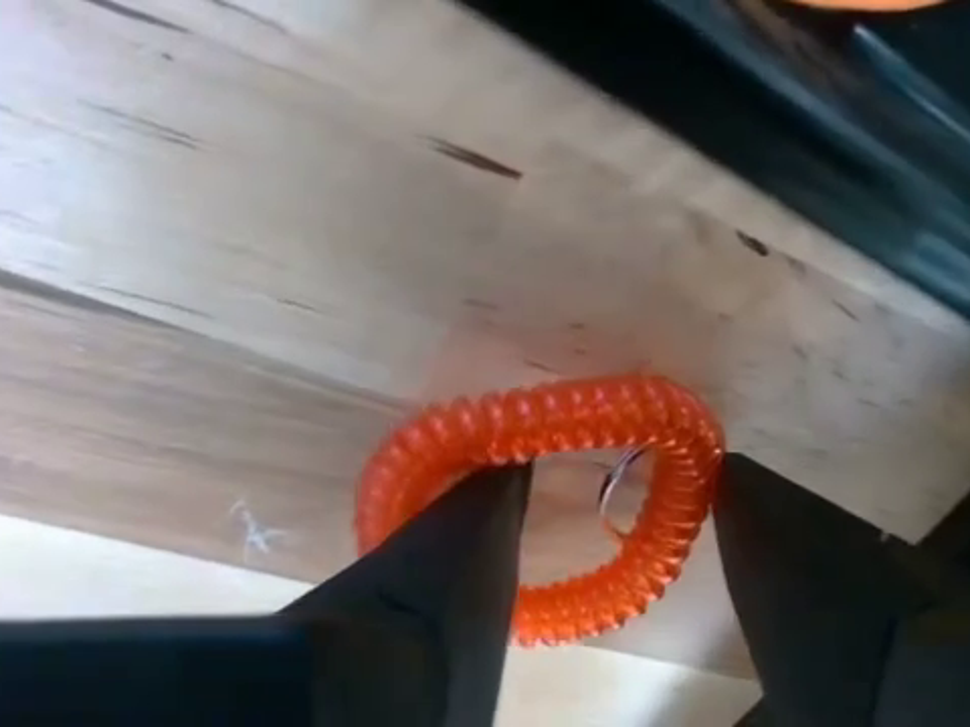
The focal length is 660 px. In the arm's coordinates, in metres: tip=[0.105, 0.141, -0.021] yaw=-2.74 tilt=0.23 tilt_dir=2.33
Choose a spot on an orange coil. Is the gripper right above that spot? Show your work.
Orange coil: pixel (629, 410)
Going straight down, the gripper lands at: (629, 473)
Gap right in the picture ~ -0.003 m
Gap up in the picture ~ 0.020 m
Picture right, in the arm's axes = (cos(yaw), sin(yaw)) = (cos(-2.74), sin(-2.74)) = (-0.920, -0.391)
Picture up, in the arm's axes = (-sin(yaw), cos(yaw)) = (0.391, -0.920)
Move = gap right * picture right + gap up * picture up = -0.003 * (-0.920, -0.391) + 0.020 * (0.391, -0.920) = (0.011, -0.017) m
New position = tip + move = (0.105, 0.141) + (0.011, -0.017) = (0.116, 0.124) m
Distance to move = sqrt(0.011**2 + (-0.017)**2) = 0.02025 m
Lined up (within 0.02 m)? 0.02025 >= 0.02, so no
